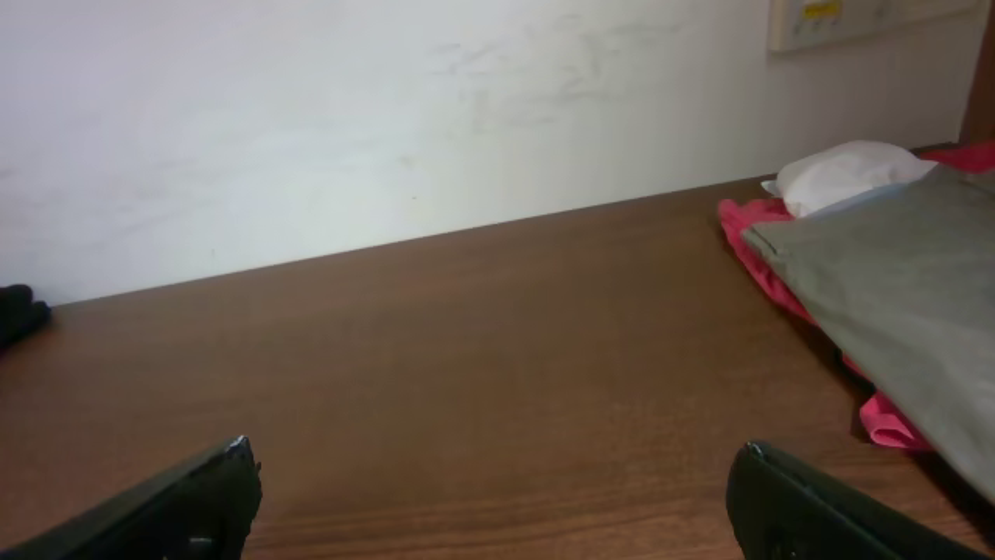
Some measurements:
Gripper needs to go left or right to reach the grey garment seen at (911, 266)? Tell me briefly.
Looks like right.
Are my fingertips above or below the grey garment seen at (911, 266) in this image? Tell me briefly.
In the image, the fingertips are below the grey garment seen at (911, 266).
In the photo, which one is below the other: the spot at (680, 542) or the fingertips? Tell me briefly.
In the photo, the spot at (680, 542) is below the fingertips.
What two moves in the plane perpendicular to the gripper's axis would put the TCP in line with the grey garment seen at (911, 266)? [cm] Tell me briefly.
It's 28.7 cm right and 6.5 cm down.
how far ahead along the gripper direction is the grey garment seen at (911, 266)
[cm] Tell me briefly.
Around 24.7 cm forward.
